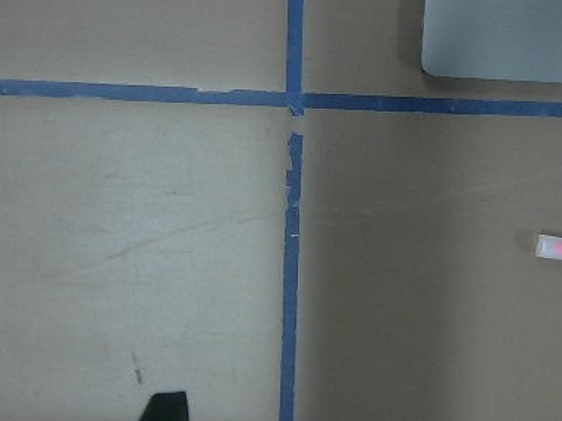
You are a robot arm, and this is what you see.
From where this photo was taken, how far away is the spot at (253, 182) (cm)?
About 45.6 cm from the camera.

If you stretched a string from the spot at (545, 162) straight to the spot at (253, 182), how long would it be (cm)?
approx 19.7 cm

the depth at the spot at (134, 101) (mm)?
I'd estimate 446 mm.

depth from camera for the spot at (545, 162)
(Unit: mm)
Close to 445 mm.

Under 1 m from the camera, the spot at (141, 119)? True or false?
True.

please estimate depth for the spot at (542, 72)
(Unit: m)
Depth: 0.422 m.

